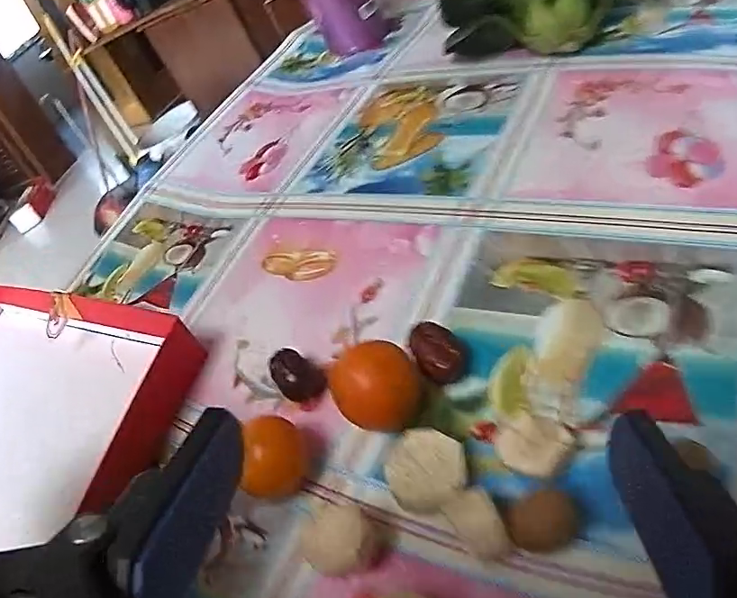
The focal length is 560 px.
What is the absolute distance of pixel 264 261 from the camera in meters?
0.32

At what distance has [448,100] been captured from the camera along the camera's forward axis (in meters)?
0.35

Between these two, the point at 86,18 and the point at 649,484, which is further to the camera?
the point at 86,18

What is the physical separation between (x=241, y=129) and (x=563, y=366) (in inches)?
14.05

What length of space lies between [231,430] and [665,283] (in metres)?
0.17

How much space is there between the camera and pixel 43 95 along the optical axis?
11.502ft

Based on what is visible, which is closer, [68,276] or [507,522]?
[507,522]

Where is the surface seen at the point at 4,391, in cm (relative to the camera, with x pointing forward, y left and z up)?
(32.6, 25.6, -6.8)

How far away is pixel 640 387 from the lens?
17.6cm

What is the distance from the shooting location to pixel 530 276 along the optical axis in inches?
9.00

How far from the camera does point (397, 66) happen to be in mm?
420

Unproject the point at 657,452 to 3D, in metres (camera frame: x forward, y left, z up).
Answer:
(0.090, -0.053, -0.029)

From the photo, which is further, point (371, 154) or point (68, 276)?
point (68, 276)

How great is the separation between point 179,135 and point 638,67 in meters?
1.73

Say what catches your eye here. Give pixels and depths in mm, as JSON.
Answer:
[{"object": "brown round fruit", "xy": [544, 520], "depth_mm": 145}]

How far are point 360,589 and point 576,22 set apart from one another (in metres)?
0.34

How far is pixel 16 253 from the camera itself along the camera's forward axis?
2764 mm

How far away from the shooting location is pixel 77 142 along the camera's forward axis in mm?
3521
